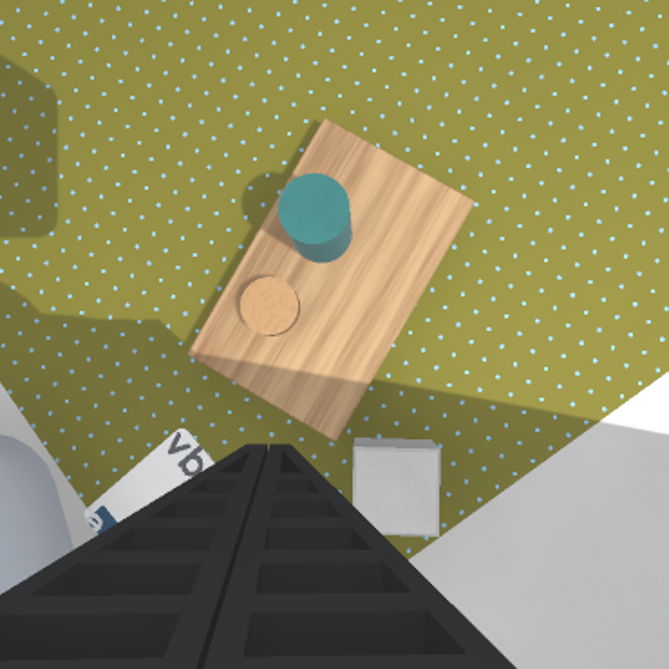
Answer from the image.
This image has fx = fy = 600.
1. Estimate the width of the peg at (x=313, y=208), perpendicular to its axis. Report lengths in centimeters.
2.3
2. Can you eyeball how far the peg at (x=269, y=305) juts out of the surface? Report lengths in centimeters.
0.8
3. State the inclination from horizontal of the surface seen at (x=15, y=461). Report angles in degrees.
90
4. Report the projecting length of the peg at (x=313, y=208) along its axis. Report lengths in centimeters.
3.4
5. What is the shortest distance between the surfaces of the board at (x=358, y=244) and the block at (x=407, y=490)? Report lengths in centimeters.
0.6
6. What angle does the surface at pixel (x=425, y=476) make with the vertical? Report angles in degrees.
90
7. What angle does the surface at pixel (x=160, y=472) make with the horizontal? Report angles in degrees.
0
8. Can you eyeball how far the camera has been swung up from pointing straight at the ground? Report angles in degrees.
4
